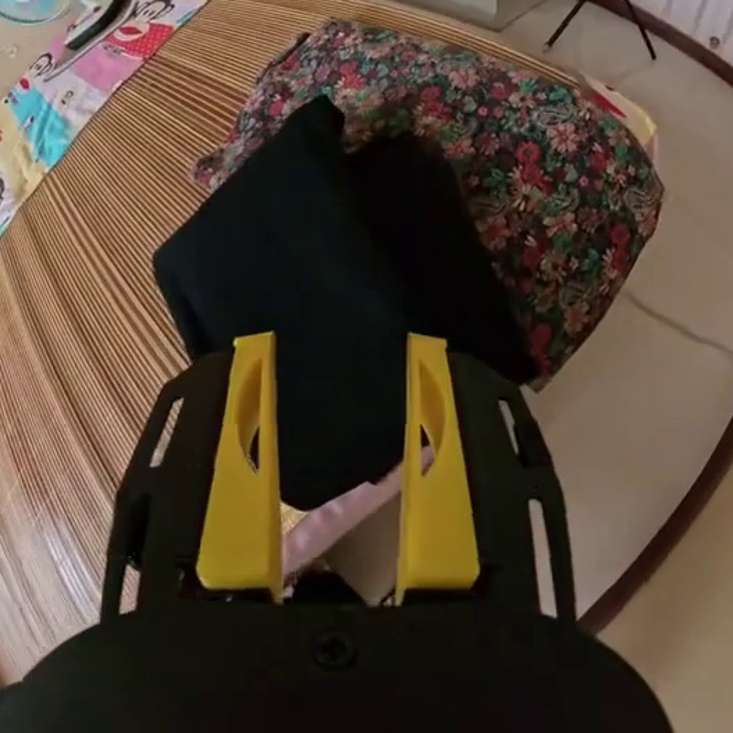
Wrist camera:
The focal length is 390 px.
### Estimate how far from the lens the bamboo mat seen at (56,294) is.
It's about 0.482 m away.

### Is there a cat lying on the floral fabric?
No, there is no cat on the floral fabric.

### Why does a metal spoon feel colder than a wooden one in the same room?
Metal conducts heat away from your hand faster than wood does.

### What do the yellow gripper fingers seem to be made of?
They seem to be made of plastic.

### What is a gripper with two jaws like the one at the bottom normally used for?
It is normally used for grasping and picking up objects.

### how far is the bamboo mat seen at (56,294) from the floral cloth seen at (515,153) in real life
Approximately 0.647 m.

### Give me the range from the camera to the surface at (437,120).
Around 0.324 m.

